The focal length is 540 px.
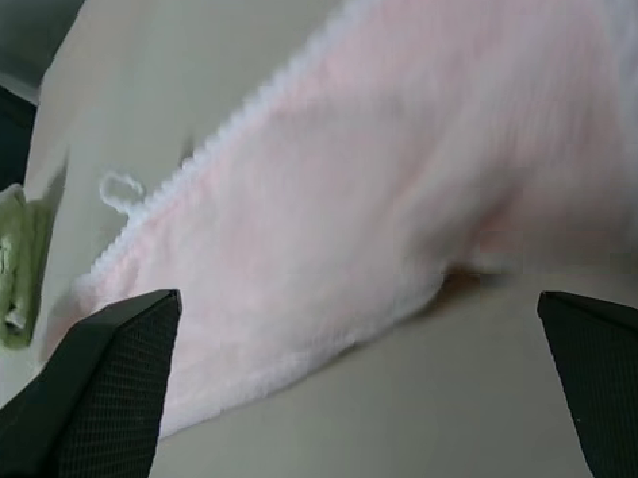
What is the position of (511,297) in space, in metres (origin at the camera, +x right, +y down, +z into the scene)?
(0.045, 0.014, 0.125)

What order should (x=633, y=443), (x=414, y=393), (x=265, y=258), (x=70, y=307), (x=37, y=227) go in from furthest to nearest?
1. (x=37, y=227)
2. (x=70, y=307)
3. (x=265, y=258)
4. (x=414, y=393)
5. (x=633, y=443)

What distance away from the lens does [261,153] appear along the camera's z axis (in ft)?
0.692

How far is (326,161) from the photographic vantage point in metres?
0.181

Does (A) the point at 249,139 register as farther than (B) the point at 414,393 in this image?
Yes

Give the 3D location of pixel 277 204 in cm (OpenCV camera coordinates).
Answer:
(-1.5, -1.2, 19.5)

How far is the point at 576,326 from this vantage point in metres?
0.089

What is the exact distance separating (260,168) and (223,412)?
96 mm

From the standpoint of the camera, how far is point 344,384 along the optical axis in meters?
0.161

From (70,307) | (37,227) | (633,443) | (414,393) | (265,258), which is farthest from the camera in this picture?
(37,227)

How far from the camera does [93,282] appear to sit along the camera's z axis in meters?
0.337

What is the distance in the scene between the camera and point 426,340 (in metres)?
0.139

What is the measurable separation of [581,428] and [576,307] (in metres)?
0.020

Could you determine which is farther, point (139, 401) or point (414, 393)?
point (414, 393)

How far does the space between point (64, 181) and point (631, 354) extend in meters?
0.491

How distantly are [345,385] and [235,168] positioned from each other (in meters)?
0.107

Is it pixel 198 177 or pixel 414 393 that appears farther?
pixel 198 177

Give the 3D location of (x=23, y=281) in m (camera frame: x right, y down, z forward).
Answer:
(-0.277, 0.040, 0.487)

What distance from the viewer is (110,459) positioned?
6.6cm

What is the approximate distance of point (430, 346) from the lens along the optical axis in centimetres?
13.8

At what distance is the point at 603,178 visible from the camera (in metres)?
0.108

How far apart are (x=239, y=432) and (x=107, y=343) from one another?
0.137m

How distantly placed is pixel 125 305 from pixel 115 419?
0.023 meters
